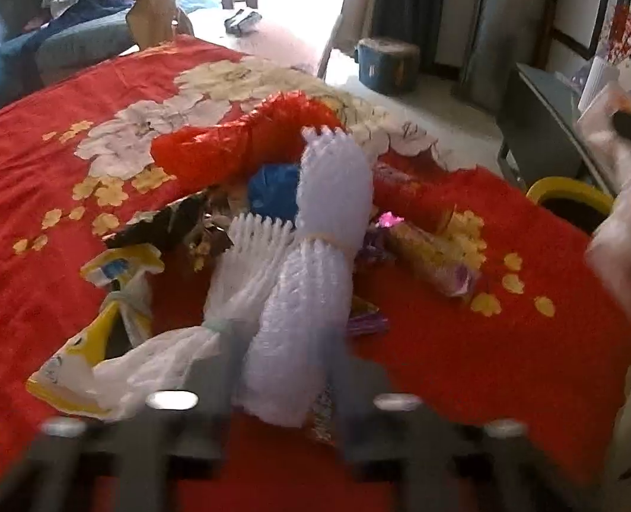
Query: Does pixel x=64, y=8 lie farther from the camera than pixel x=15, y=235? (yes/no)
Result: Yes
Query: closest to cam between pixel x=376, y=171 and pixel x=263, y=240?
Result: Pixel x=263, y=240
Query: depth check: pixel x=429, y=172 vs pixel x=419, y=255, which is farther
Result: Pixel x=429, y=172
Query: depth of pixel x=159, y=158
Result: 23.9 centimetres
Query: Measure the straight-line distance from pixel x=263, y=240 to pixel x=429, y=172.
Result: 17.5 centimetres
